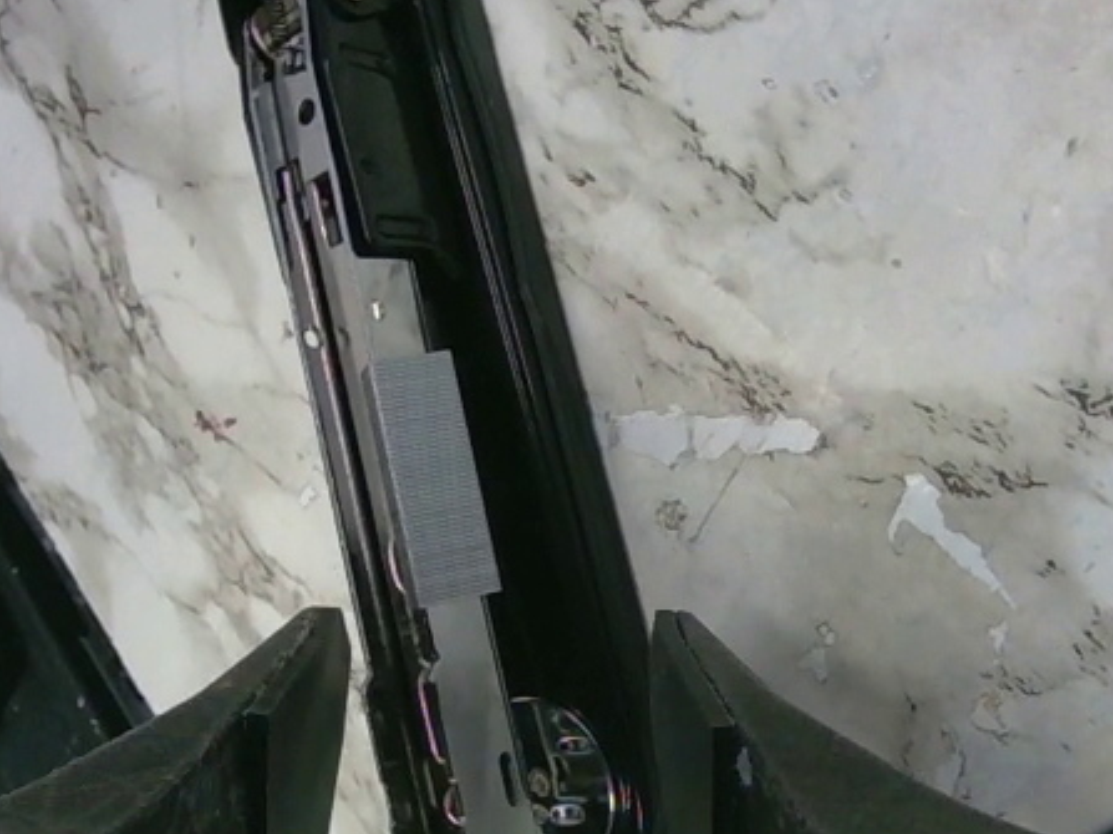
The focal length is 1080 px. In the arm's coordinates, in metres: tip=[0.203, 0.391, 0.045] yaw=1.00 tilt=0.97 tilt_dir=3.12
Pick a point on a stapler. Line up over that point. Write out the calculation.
Stapler: pixel (486, 563)
Where the gripper would land: (596, 608)
Offset right in the image ~ -0.010 m
Offset up in the image ~ 0.008 m
Image right, in the arm's axes = (cos(yaw), sin(yaw)) = (cos(1.00), sin(1.00)) = (0.540, 0.841)
Image up, in the arm's axes = (-sin(yaw), cos(yaw)) = (-0.841, 0.540)
Move = offset right * image right + offset up * image up = -0.010 * (0.540, 0.841) + 0.008 * (-0.841, 0.540) = (-0.012, -0.004) m
New position = tip + move = (0.203, 0.391) + (-0.012, -0.004) = (0.191, 0.387) m
Distance to move = sqrt((-0.012)**2 + (-0.004)**2) = 0.013 m
Lined up before the move (within 0.02 m)? 0.013 < 0.02, so yes
